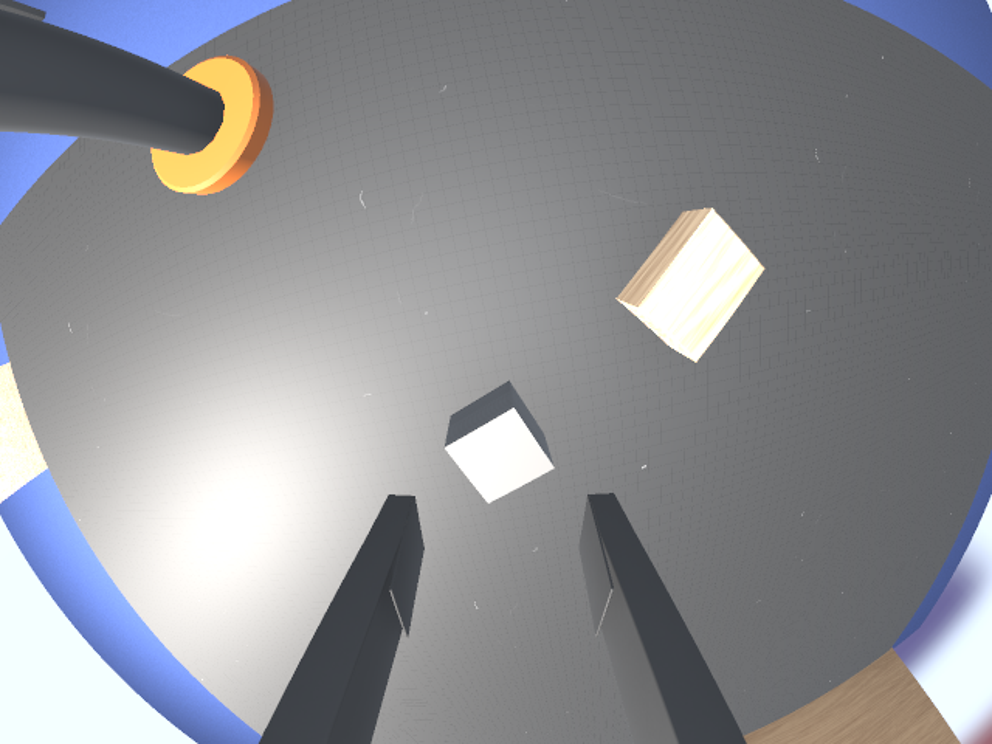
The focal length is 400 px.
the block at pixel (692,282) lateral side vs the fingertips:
right
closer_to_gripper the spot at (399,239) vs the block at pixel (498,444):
the block at pixel (498,444)
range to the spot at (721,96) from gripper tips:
27 cm
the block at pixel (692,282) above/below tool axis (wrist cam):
6 cm up
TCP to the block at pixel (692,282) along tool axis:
10 cm
